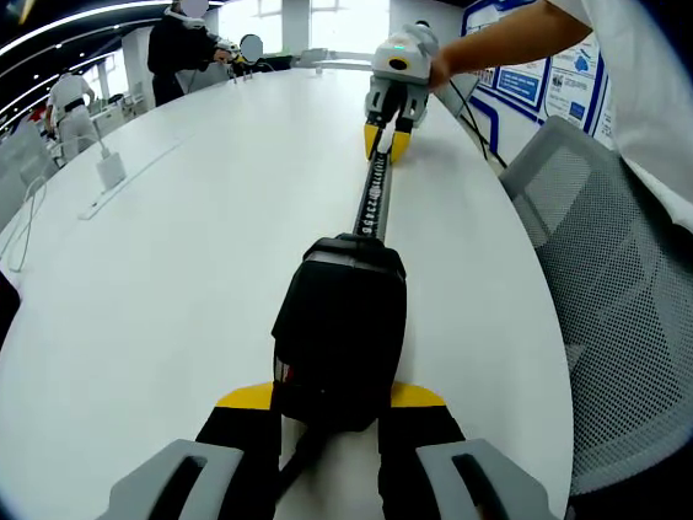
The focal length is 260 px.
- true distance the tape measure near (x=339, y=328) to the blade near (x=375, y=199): 8.0 inches
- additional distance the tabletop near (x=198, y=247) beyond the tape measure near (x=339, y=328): 5.3 inches
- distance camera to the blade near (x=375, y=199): 10.2 inches
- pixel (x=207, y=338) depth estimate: 6.1 inches
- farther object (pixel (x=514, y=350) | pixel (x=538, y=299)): Pixel (x=538, y=299)
